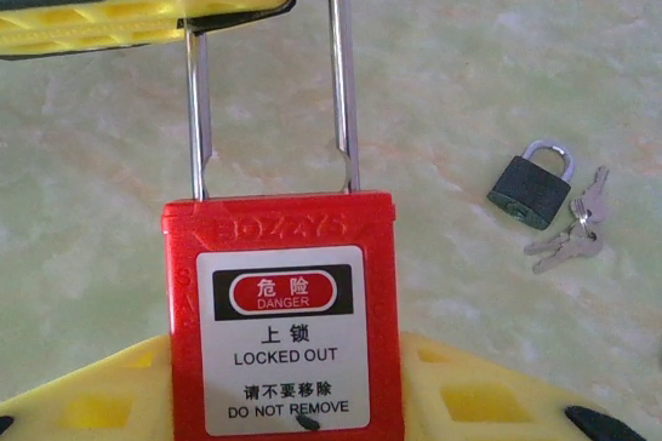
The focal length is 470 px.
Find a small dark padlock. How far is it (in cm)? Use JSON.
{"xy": [530, 193], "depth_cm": 23.8}
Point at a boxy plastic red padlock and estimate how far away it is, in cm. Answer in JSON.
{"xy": [284, 332], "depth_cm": 7.4}
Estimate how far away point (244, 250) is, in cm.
7.5
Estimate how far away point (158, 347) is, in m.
0.08
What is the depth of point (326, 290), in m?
0.07
